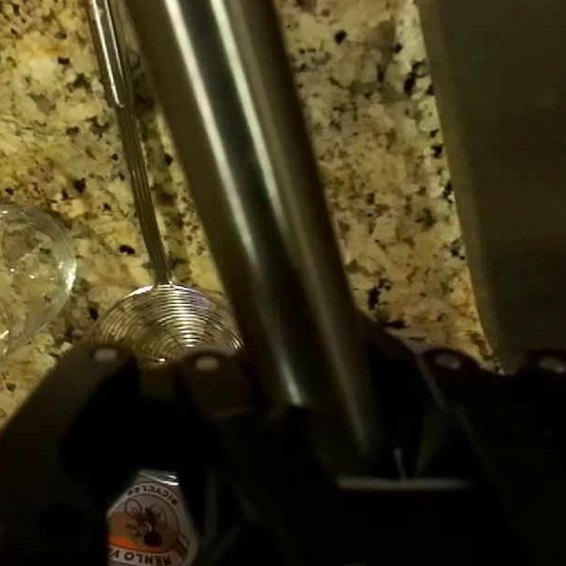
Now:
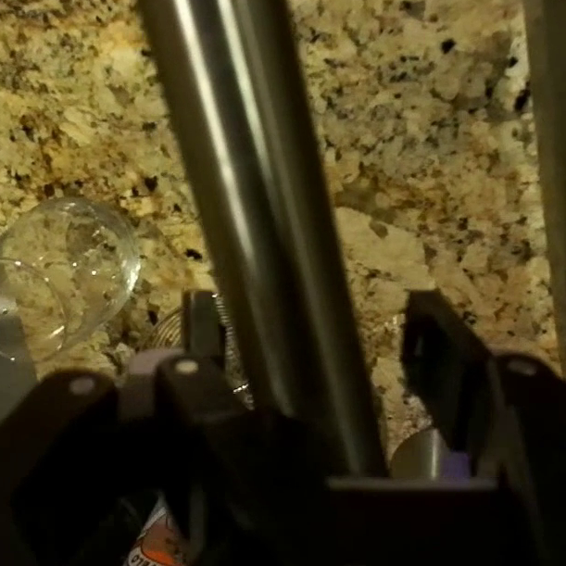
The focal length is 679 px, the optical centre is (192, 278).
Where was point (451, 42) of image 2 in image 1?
[343, 33]
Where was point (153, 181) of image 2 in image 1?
[81, 182]
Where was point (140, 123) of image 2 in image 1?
[63, 128]
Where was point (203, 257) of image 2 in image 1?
[136, 251]
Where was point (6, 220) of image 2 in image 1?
out of view
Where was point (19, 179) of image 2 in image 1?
out of view
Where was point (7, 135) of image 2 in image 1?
out of view
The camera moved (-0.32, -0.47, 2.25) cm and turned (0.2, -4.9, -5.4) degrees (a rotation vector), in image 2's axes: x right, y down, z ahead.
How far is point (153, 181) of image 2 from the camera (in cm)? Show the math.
Match in image 1: (81, 182)
Lens distortion: small
With the camera's turn undone = (81, 182) rotated by (-0.2, 4.9, 5.4) degrees = (149, 178)
Disparity in x = 149 − 153 = -4 px, too small to triangulate
Estimated depth ≈ 44.0 cm
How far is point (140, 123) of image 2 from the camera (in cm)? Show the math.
Match in image 1: (63, 128)
Lens distortion: small
With the camera's turn undone = (63, 128) rotated by (-0.2, 4.9, 5.4) degrees = (137, 124)
Disparity in x = 137 − 140 = -3 px, too small to triangulate
Estimated depth ≈ 42.5 cm
